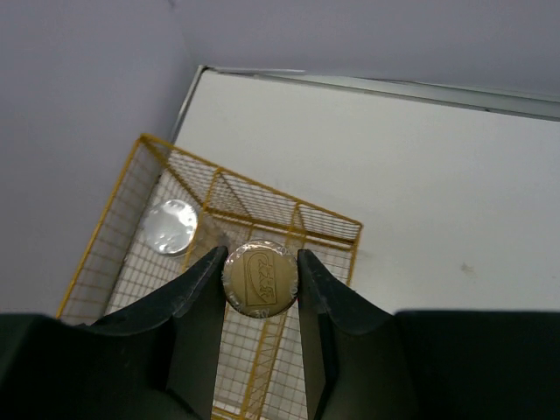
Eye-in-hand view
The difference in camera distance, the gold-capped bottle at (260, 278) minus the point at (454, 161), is -0.41 m.
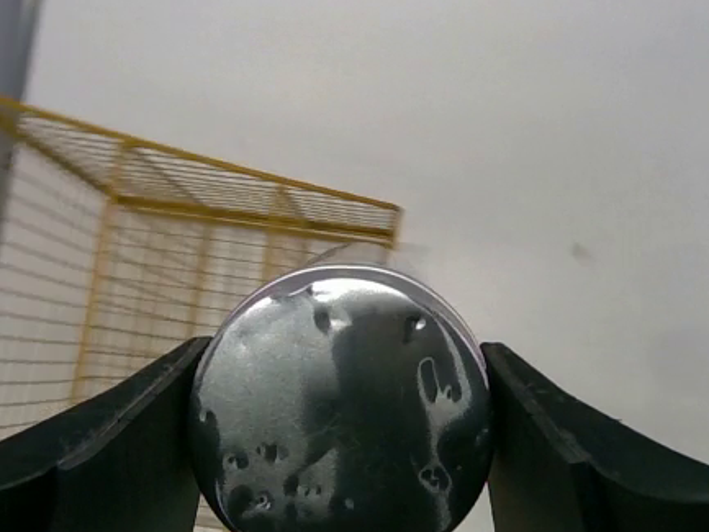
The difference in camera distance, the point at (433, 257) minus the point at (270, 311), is 0.41 m.
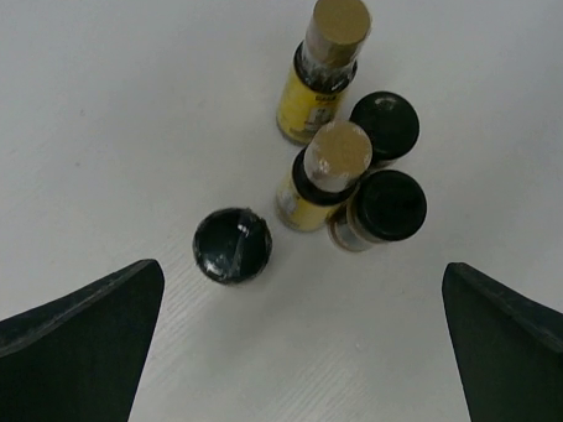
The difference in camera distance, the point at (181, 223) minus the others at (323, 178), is 0.13 m.
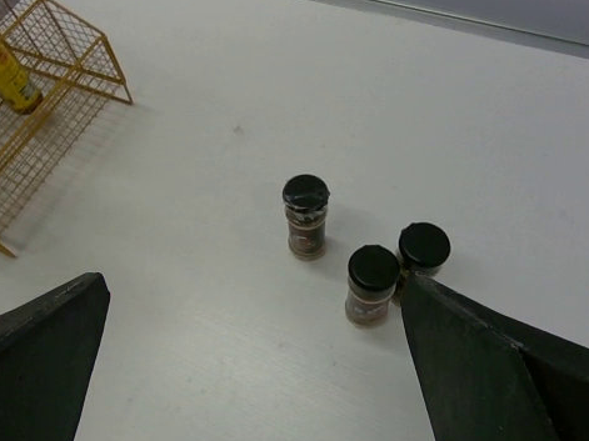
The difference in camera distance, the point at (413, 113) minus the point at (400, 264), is 0.19 m.
